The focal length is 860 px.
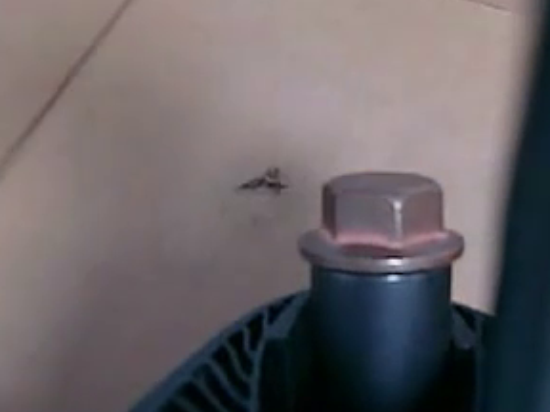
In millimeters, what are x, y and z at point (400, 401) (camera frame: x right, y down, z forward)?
(16, 25, 110)

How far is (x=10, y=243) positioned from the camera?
197 mm

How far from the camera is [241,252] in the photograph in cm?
18.5

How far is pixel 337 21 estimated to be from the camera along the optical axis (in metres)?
0.209

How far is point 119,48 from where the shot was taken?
0.718ft

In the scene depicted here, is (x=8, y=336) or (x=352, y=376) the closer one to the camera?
(x=352, y=376)

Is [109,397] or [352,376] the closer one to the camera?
[352,376]

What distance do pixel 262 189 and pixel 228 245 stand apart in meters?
0.015

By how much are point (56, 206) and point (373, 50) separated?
0.079 m

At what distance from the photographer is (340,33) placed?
0.208 metres

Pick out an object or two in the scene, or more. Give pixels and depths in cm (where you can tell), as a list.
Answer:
- inserted bolt (380,218)
- held sleeve (377,399): 10.9 cm

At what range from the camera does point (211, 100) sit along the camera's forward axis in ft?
0.678

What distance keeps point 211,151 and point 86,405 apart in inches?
2.36

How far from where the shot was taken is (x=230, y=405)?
10.3 cm

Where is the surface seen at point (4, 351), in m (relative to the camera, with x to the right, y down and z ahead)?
(-0.053, 0.029, 0.185)

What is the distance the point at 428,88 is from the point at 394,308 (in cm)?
9.8

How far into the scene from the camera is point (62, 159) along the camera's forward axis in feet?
0.675
